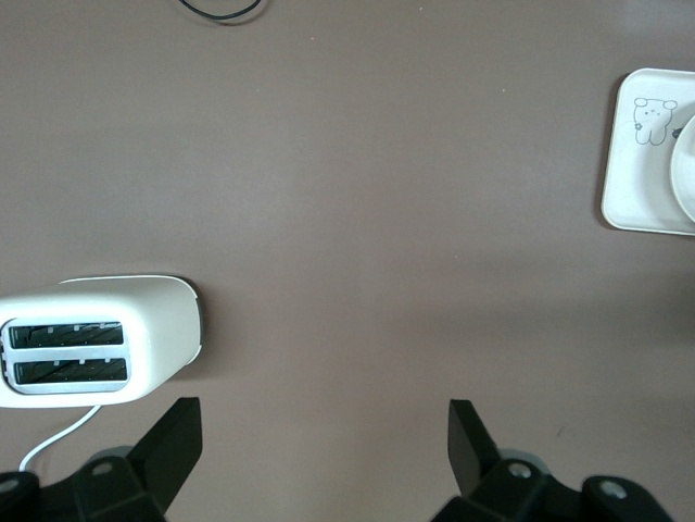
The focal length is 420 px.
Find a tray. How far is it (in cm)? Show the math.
Position in the image: (655, 106)
Edge pixels: (648, 69), (648, 231)
Size in pixels = 231 - 69 = 162 px
Actual size: about 22.4 cm
Distance = focal length * actual size / size in pixels = 420 * 22.4 / 162 = 58.1 cm
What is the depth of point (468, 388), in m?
0.63
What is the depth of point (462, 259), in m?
0.61
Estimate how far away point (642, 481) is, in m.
0.64
